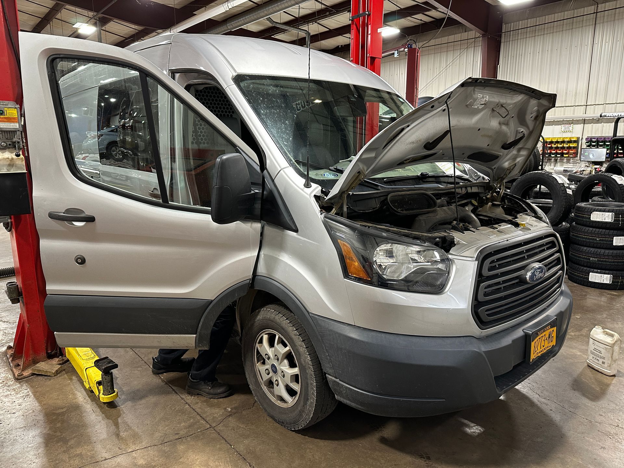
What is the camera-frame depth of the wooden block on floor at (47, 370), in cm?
277.9
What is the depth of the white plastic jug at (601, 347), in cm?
284.6
